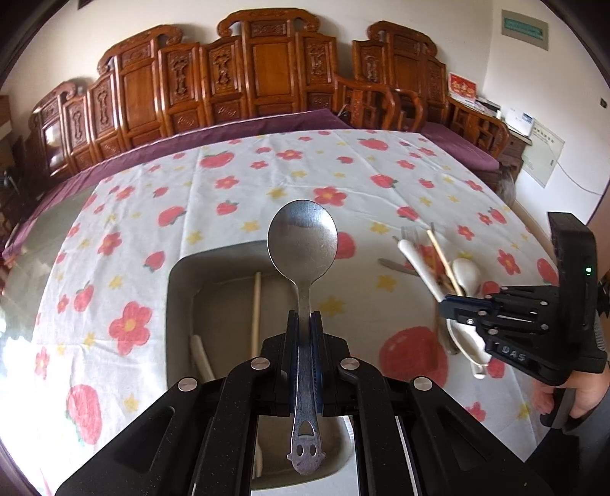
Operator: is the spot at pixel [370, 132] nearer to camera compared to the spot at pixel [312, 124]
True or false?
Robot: True.
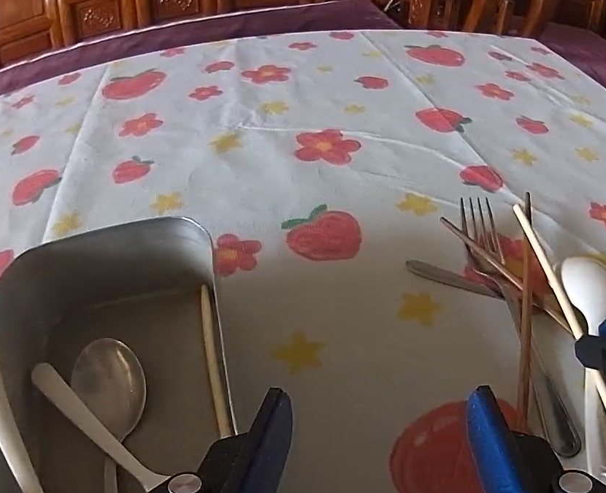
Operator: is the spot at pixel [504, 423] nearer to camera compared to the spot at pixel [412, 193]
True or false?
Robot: True.
